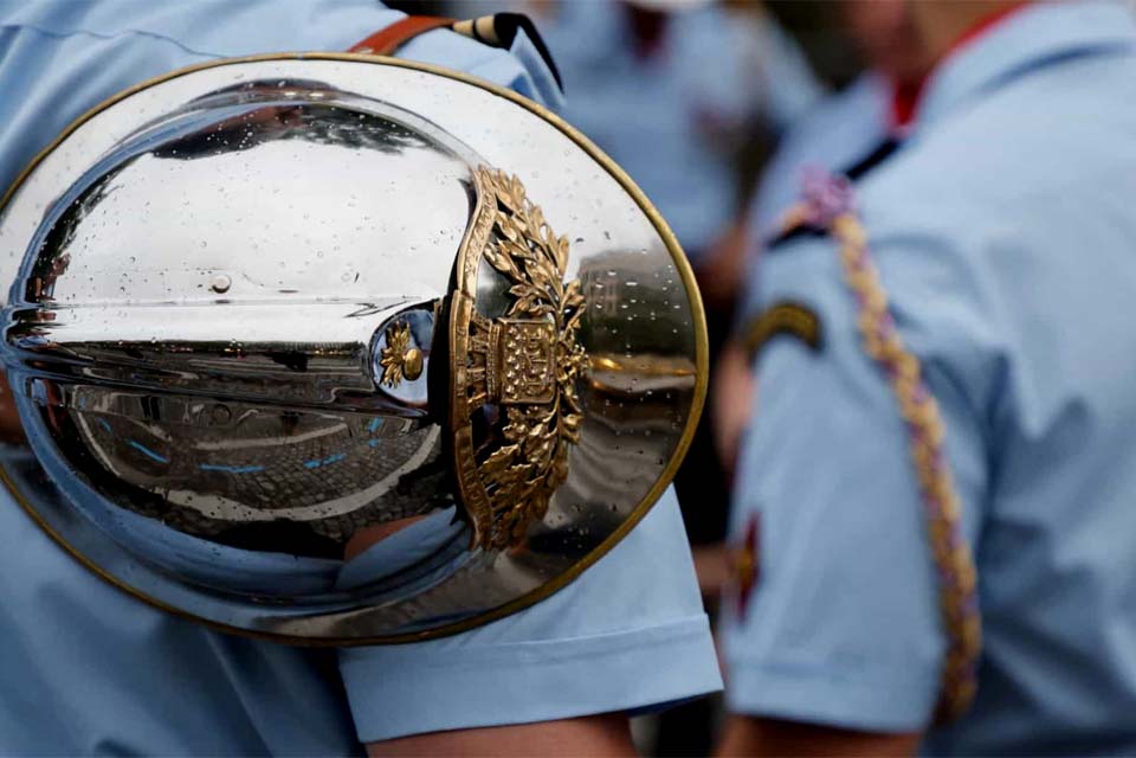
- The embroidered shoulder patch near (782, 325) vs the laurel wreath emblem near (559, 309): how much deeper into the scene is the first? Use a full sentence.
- The front-to-back separation from the laurel wreath emblem near (559, 309) back to the embroidered shoulder patch near (782, 325) is 16.9 inches.
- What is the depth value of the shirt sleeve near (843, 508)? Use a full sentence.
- The camera is separated from the shirt sleeve near (843, 508) by 51.4 inches.
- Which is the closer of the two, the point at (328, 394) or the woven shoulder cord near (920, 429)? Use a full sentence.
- Of the point at (328, 394) and the woven shoulder cord near (920, 429), the shallower in depth is the point at (328, 394).
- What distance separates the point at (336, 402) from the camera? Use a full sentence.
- As far as I can tell, the point at (336, 402) is 35.4 inches from the camera.
